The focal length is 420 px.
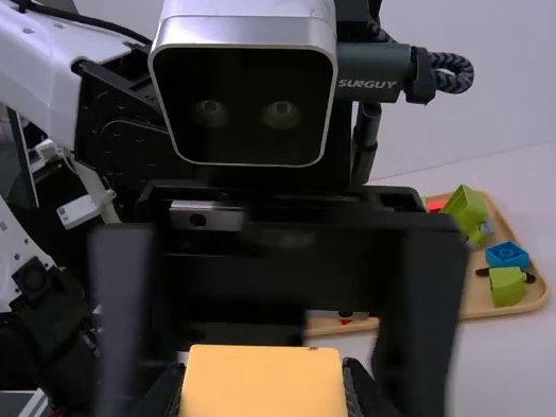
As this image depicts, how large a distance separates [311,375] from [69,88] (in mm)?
199

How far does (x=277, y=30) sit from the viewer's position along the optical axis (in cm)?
9.1

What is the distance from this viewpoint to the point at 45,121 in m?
0.226

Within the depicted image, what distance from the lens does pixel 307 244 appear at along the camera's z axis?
135mm

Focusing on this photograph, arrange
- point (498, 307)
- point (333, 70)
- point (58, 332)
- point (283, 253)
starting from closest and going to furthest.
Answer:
point (333, 70)
point (283, 253)
point (58, 332)
point (498, 307)

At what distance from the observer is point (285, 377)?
0.079 meters

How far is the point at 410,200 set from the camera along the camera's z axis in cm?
15.0

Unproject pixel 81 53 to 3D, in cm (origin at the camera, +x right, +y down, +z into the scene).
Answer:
(-10.4, -8.2, 21.8)

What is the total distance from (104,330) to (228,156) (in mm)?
57

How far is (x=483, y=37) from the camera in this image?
0.689m

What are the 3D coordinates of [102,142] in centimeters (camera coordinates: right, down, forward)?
(-9.3, -3.5, 21.7)

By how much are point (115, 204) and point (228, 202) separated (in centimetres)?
106.2

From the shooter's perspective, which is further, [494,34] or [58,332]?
[494,34]

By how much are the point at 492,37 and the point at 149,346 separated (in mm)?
756

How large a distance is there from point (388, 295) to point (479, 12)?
69.1 cm

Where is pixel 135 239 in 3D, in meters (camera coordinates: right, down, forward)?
(-0.043, 0.009, 0.122)

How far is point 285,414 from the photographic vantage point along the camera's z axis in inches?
2.84

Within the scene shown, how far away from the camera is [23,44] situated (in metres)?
0.215

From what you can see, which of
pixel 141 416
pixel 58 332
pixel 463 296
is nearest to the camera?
pixel 141 416

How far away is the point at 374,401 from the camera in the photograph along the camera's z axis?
0.235ft

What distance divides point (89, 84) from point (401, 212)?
0.166m

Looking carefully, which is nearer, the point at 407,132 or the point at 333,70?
the point at 333,70
